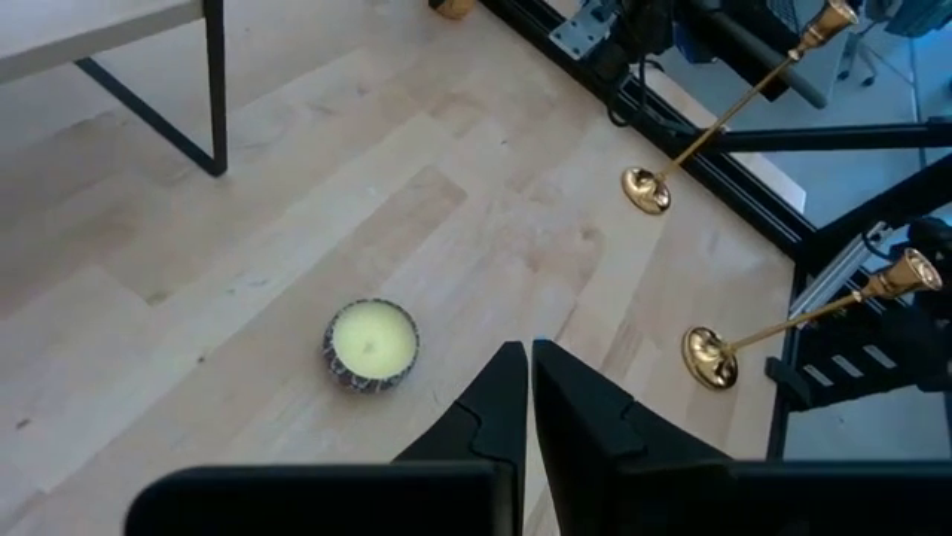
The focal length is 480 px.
How wide does the yellow candle measure? A rough figure will do. Answer in a sentence.
Answer: The true width of the yellow candle is 6 centimetres.
what depth is the yellow candle at
A rough figure will do. Answer in a sentence.
Answer: In this image, the depth of the yellow candle is roughly 32 centimetres.
